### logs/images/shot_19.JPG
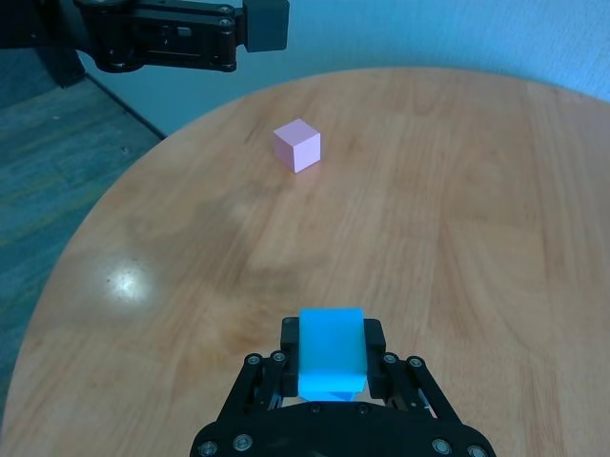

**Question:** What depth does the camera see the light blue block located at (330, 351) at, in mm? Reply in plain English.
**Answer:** Looking through the camera, the light blue block located at (330, 351) is about 158 millimetres away.

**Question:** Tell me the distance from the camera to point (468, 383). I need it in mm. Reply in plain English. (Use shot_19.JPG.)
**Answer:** The camera sees point (468, 383) at a depth of 217 millimetres.

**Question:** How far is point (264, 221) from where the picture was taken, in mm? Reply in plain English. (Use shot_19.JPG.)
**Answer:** The distance between the lens and point (264, 221) is 305 millimetres.

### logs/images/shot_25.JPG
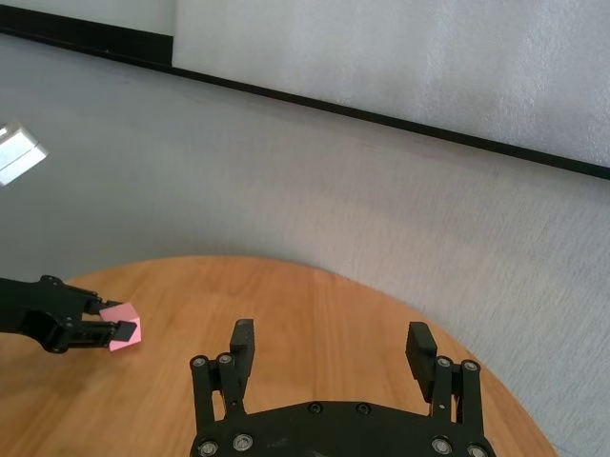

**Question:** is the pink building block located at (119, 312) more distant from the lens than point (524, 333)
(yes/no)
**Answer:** no

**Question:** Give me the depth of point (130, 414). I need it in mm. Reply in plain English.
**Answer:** The camera's distance to point (130, 414) comes out to 317 millimetres.

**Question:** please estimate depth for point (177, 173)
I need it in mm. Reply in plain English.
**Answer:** Point (177, 173) sits 696 millimetres from the camera.

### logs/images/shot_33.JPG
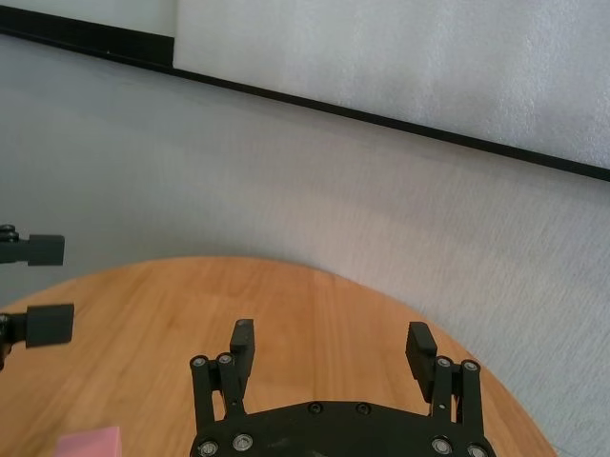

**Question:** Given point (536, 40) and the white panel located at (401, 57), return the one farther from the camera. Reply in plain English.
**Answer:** Given point (536, 40) and the white panel located at (401, 57), the farther one from the lens is the white panel located at (401, 57).

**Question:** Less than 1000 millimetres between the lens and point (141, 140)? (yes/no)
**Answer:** yes

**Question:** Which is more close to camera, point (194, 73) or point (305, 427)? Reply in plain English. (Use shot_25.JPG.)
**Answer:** Checking point (194, 73) against point (305, 427), the one with less depth is point (305, 427).

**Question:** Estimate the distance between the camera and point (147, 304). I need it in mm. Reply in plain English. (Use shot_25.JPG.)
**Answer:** The range from the camera to point (147, 304) is 450 millimetres.

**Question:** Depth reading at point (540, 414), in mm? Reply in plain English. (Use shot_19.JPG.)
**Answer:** From where the picture was taken, point (540, 414) is about 205 millimetres away.

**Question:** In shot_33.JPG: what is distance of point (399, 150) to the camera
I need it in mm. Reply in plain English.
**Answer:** The picture puts point (399, 150) at a depth of 488 millimetres.

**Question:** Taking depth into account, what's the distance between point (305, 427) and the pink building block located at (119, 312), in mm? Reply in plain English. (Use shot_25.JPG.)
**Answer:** Straight-line distance, point (305, 427) to the pink building block located at (119, 312): 334 millimetres.

